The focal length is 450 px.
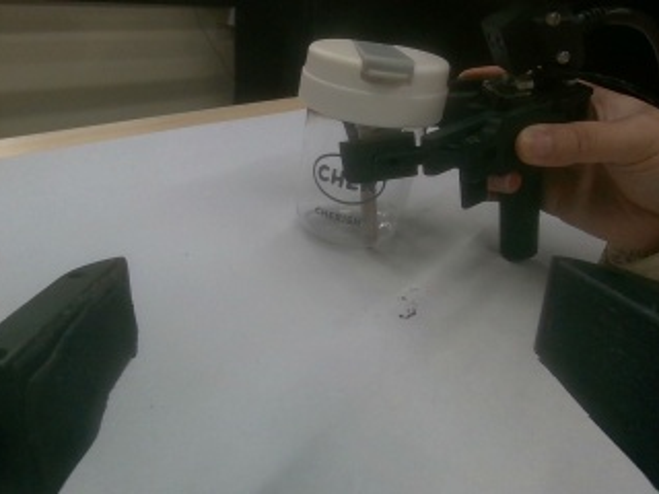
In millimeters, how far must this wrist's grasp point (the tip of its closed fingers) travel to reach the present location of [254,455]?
88

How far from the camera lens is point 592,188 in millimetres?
266

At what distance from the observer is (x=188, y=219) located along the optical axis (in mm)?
296

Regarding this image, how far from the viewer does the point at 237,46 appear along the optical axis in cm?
164.0

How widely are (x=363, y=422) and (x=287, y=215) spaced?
0.566 ft

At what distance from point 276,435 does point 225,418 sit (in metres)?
0.021

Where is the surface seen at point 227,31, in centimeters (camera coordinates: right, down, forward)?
(-40.2, -84.5, 172.1)

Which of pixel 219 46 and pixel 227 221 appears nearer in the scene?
pixel 227 221

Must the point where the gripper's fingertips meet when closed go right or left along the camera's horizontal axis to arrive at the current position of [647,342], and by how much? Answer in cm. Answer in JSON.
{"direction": "right", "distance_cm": 4.9}

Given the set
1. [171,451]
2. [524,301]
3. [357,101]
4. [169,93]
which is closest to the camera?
[171,451]

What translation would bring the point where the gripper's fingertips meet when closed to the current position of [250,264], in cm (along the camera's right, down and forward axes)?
(-4.7, 0.3, 14.9)

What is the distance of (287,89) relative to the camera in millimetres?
1516

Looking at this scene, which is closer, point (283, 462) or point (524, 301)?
point (283, 462)

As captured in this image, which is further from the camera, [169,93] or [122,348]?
[169,93]

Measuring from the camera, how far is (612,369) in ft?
0.259

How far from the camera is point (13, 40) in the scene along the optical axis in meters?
1.191

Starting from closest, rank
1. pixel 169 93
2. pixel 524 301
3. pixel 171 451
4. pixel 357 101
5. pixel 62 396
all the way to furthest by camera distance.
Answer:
1. pixel 62 396
2. pixel 171 451
3. pixel 357 101
4. pixel 524 301
5. pixel 169 93

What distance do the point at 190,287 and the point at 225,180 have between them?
141 mm

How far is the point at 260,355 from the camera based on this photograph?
0.204 meters

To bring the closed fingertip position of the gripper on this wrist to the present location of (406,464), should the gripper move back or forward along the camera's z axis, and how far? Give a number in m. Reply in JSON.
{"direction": "forward", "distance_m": 0.056}

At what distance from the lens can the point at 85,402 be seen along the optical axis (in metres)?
0.069

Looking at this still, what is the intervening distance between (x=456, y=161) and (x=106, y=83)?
157.5 cm

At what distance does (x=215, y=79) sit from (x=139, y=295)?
1769 millimetres

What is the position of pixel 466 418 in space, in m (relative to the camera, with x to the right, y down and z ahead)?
(0.057, 0.073, 0.194)

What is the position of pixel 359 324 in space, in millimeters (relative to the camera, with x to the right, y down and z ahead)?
(15, 40, 234)

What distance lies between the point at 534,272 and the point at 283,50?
1.358 meters

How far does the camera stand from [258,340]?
8.32 inches
